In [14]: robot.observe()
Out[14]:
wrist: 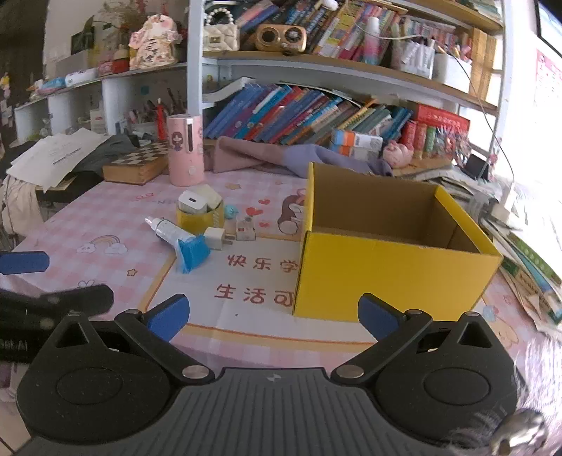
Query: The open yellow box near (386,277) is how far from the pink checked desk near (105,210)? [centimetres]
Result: Roughly 53.1 centimeters.
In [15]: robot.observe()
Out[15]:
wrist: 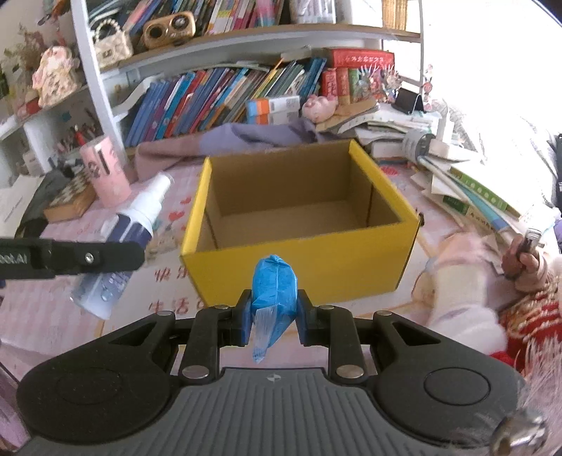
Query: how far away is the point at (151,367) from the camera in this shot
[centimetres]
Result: Roughly 5.5 centimeters.
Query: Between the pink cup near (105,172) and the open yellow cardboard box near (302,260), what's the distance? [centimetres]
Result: Roughly 49.5 centimeters.
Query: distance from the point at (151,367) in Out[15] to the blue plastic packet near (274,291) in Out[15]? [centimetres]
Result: Roughly 8.1 centimeters.
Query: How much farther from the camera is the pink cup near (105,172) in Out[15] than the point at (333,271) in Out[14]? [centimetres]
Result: 23.9 centimeters.
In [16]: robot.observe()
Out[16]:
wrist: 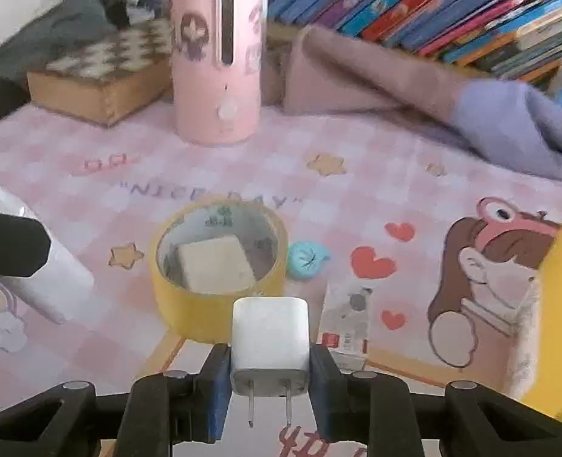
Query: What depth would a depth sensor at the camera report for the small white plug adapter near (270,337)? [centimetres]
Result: Roughly 13.5 centimeters.
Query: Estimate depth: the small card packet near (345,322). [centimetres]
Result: Roughly 26.4 centimeters.
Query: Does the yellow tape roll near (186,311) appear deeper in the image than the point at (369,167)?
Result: No.
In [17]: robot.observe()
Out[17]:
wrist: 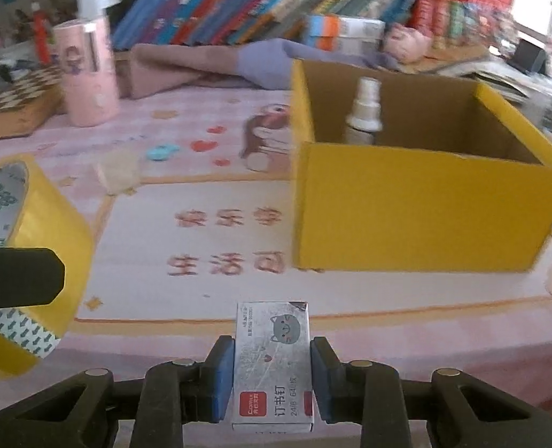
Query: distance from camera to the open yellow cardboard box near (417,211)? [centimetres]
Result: Roughly 29.4 centimeters.
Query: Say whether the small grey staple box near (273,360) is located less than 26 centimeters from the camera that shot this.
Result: Yes.
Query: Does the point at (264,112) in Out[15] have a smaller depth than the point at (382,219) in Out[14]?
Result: No.
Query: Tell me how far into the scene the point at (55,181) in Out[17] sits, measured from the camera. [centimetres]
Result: Roughly 43.4 centimeters.
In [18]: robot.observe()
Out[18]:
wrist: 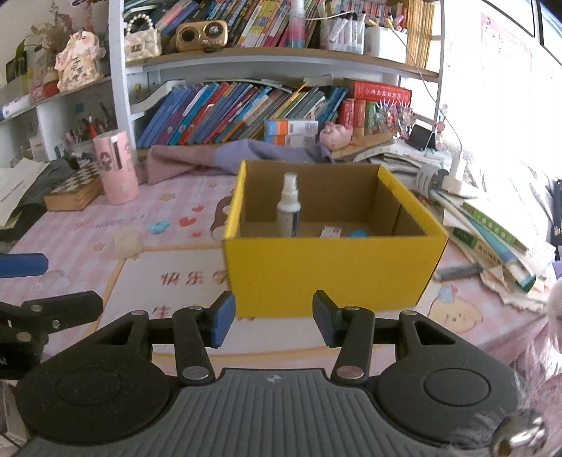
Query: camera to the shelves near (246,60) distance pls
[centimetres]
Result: Roughly 65.4 centimeters.
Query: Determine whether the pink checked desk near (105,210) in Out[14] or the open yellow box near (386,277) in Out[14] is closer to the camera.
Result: The open yellow box.
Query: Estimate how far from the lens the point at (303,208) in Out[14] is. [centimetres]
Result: Roughly 52.8 centimeters.
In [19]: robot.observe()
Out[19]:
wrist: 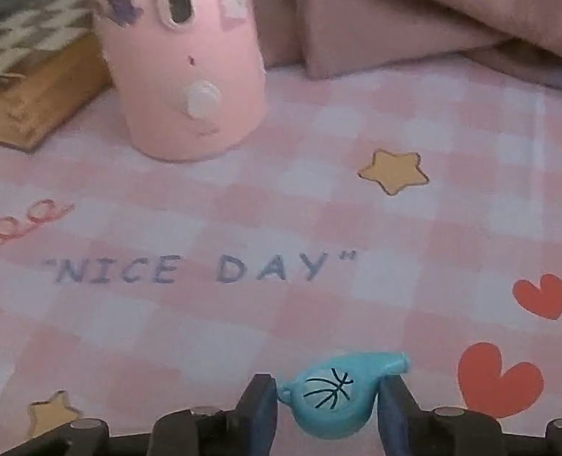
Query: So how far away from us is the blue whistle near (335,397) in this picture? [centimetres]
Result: Roughly 13.8 centimeters.
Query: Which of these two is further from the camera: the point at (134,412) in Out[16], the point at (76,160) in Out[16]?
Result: The point at (76,160) in Out[16].
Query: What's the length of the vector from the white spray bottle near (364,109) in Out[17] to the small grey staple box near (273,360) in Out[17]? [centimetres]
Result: Roughly 31.1 centimeters.
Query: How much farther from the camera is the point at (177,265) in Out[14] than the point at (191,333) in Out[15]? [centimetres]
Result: 28.0 centimeters.
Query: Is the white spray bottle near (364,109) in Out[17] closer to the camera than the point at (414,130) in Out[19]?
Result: No.
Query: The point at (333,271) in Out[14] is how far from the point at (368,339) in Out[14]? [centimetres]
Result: Roughly 10.0 centimeters.
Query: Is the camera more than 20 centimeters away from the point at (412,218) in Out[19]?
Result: Yes.
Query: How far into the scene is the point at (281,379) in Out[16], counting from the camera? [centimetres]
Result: Roughly 12.9 centimeters.
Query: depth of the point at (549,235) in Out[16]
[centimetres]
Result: Roughly 36.8 centimeters.
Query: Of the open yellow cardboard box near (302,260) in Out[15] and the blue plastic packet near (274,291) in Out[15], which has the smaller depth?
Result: The blue plastic packet.
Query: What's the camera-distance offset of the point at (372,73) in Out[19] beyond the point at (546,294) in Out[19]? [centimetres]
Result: Roughly 13.1 centimeters.
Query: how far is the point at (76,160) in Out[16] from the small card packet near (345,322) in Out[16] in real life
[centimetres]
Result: Roughly 29.8 centimeters.
